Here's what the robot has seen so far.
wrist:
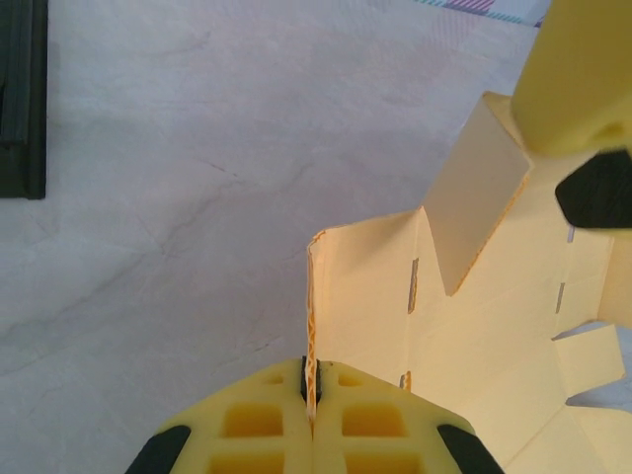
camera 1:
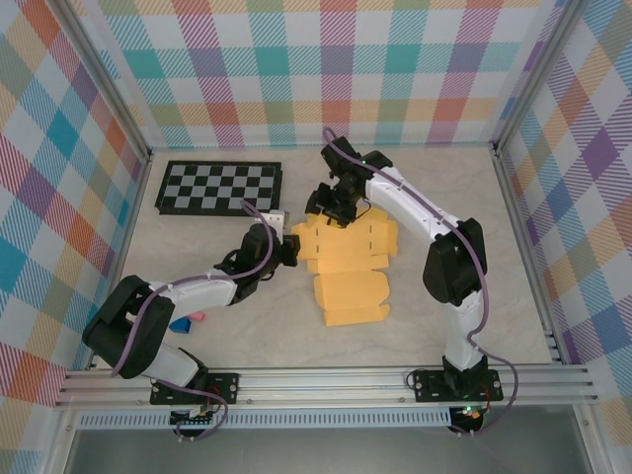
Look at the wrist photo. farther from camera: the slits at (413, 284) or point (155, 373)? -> point (155, 373)
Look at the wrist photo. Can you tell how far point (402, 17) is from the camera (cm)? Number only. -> 45.0
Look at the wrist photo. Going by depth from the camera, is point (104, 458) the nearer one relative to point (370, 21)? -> yes
